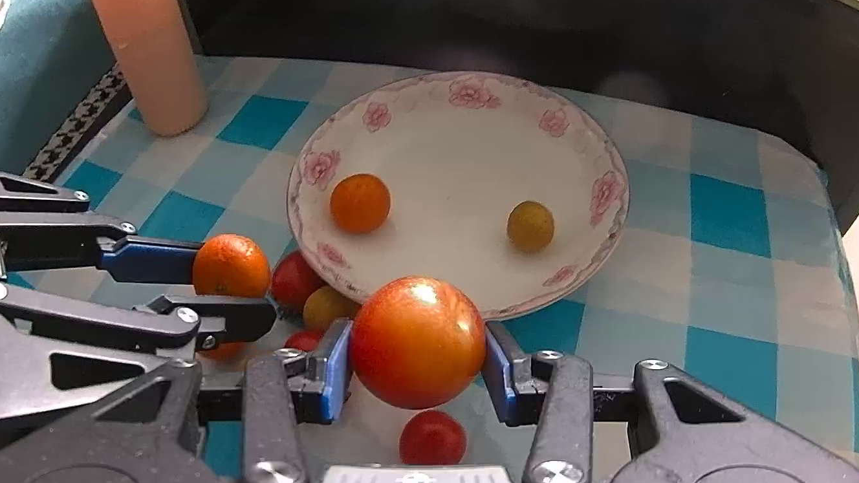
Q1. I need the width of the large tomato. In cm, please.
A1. 3.6 cm.

